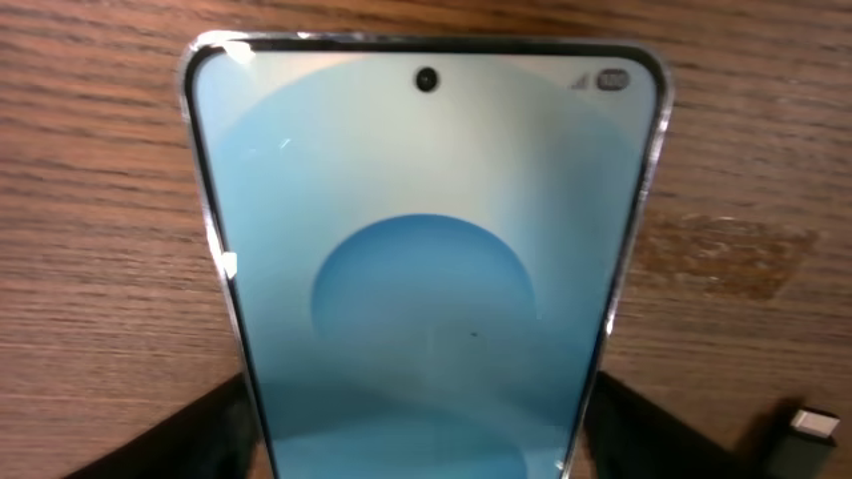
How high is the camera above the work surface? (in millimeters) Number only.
72

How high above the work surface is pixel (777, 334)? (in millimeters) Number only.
0

